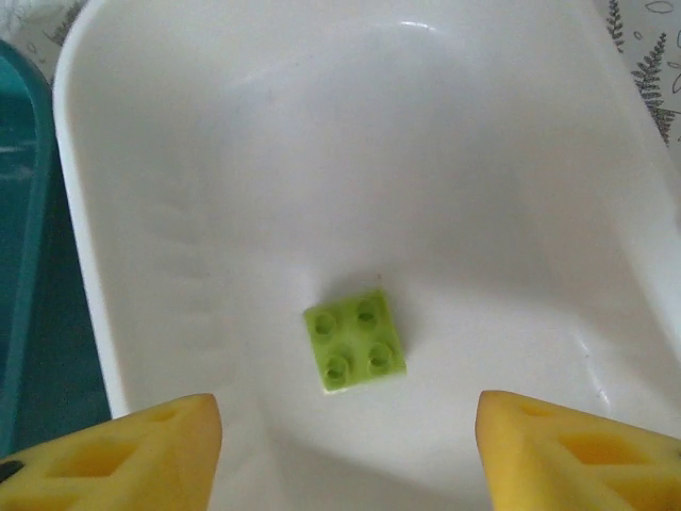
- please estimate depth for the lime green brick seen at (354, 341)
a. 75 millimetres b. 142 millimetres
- b. 142 millimetres
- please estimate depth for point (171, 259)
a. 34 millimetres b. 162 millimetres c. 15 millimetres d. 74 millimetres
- b. 162 millimetres
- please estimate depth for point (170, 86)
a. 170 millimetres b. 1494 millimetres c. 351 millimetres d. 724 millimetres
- a. 170 millimetres
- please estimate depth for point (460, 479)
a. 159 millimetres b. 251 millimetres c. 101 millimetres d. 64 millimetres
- a. 159 millimetres
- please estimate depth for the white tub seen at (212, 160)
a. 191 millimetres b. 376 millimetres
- a. 191 millimetres
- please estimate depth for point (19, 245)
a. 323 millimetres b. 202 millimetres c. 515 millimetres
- b. 202 millimetres
